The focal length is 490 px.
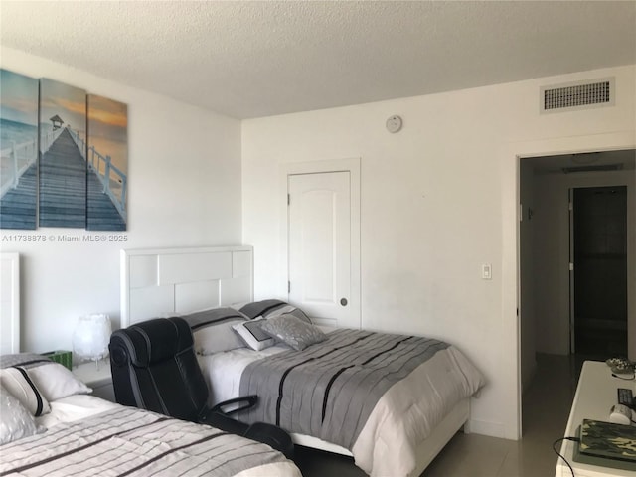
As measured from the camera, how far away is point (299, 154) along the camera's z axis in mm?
4547

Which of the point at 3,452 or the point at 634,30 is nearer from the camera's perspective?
the point at 3,452

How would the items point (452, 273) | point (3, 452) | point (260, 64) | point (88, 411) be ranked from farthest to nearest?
point (452, 273) → point (260, 64) → point (88, 411) → point (3, 452)

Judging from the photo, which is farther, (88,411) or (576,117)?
(576,117)

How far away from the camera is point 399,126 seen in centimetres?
402

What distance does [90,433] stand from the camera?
83.3 inches

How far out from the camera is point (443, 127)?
3871mm

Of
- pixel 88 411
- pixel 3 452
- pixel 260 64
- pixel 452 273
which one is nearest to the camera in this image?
pixel 3 452

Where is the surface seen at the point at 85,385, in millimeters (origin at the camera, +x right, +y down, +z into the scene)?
(-1339, 846, 2803)

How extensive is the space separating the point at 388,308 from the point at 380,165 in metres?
1.22

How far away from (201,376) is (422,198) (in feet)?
7.15

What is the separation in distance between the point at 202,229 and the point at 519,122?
2.75 meters

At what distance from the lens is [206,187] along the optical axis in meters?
4.40

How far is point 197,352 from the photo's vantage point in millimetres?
3441

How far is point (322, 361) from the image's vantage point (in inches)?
125

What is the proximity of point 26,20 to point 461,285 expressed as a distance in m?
3.31

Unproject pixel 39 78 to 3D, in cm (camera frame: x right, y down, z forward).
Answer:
(-176, -101, 307)

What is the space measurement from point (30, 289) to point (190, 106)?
2008 mm

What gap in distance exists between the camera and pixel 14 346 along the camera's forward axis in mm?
2822

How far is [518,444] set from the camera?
3.52 m

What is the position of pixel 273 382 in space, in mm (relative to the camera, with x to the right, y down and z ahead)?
(-274, 891, 3014)

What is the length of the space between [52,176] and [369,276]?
2506mm
